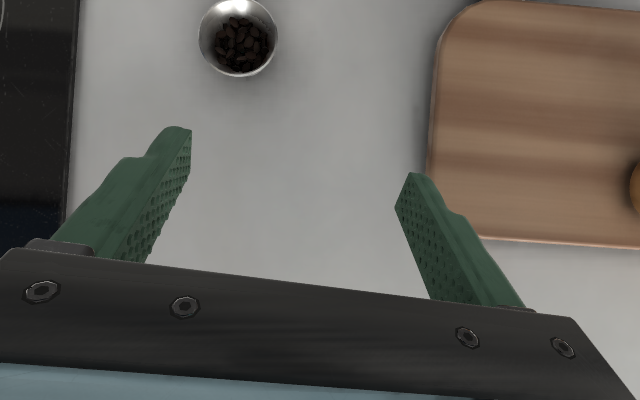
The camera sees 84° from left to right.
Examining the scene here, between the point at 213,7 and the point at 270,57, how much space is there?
56mm

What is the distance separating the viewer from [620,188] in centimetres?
29.5

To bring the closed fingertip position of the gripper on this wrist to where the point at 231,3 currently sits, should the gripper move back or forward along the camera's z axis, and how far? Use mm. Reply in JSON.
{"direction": "forward", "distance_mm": 117}

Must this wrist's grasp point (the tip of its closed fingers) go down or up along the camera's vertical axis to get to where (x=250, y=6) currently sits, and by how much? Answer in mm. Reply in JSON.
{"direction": "up", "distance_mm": 136}

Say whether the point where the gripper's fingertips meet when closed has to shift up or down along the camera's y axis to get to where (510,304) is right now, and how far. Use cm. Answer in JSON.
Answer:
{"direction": "down", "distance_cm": 4.0}

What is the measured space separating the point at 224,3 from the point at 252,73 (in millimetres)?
57

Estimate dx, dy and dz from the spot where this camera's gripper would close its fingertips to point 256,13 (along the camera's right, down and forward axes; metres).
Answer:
(-0.041, -0.132, 0.123)

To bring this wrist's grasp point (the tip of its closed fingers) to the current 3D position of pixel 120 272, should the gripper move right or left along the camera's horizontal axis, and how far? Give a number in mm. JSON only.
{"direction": "left", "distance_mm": 26}

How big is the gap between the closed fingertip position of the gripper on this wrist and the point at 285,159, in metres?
0.155

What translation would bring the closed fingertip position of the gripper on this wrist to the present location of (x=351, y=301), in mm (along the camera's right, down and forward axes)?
(14, 31, -86)

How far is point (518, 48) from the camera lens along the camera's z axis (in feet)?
0.955

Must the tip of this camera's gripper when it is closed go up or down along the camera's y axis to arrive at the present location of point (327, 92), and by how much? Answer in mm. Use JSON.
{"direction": "up", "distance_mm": 80}

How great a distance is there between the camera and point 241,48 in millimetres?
279

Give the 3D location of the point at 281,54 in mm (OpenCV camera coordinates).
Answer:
(-33, -124, 303)

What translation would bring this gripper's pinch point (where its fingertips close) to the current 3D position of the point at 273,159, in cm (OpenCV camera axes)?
(-3.2, -2.3, 15.2)

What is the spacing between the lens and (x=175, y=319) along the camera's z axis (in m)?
0.055

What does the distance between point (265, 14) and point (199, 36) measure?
0.172 ft

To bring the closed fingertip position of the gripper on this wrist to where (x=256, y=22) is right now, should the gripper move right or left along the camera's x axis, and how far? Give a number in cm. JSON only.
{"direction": "left", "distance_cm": 4.3}

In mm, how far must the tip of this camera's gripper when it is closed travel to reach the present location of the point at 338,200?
156

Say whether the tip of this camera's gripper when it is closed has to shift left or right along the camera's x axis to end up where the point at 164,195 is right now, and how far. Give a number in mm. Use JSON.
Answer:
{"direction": "left", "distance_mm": 41}
